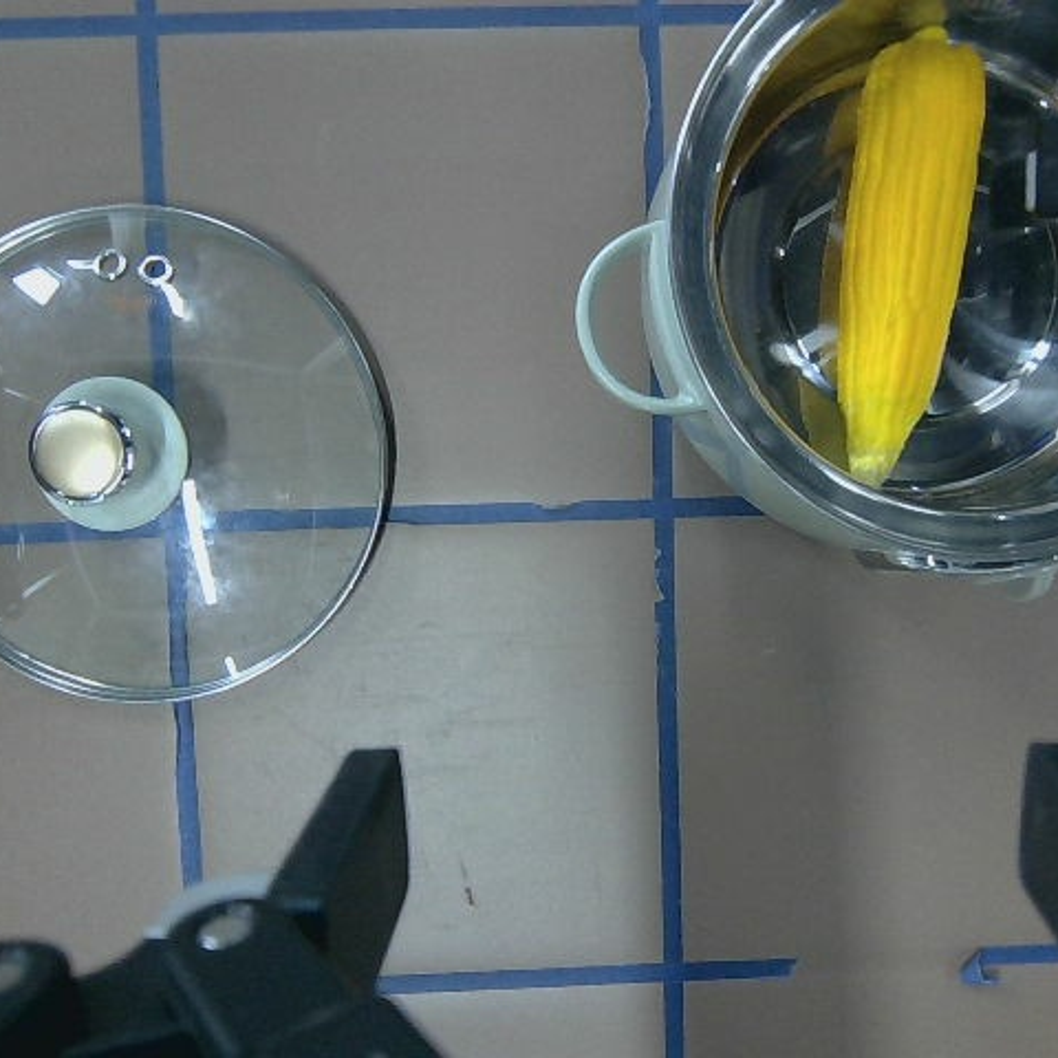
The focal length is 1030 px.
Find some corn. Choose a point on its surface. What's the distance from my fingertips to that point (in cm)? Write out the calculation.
Where the fingertips would meet: pixel (711, 775), depth ~ 15.9 cm
Corn: pixel (924, 89), depth ~ 40.7 cm
Forward = object depth - fingertip depth = 40.7 - 15.9 = 24.8 cm
Right of the fingertips ~ 10.2 cm
Down from the fingertips ~ -21.1 cm
Straight-line distance = sqrt(forward**2 + right**2 + down**2) = sqrt(24.8**2 + 10.2**2 + (-21.1)**2) = 34.1 cm
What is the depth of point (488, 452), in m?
0.499
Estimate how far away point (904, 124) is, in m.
0.410
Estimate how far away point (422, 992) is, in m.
0.514
